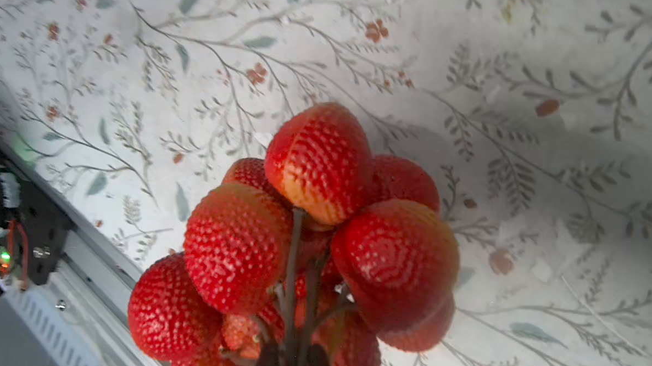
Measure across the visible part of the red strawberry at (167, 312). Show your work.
Real size ≈ 2.9 cm
Endpoints: (144, 273), (193, 354)
Apparent size = sqrt((193 - 144)^2 + (354 - 273)^2) = 95 px
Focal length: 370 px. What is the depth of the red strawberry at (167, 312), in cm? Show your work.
Distance from the camera = focal length * real size / apparent size = 370 * 2.9 / 95 = 11.3 cm
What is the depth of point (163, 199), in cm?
30.1
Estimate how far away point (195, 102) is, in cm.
29.1
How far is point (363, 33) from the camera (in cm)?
23.6
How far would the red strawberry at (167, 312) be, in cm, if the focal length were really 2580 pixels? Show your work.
Distance from the camera = focal length * real size / apparent size = 2580 * 2.9 / 95 = 78.8 cm
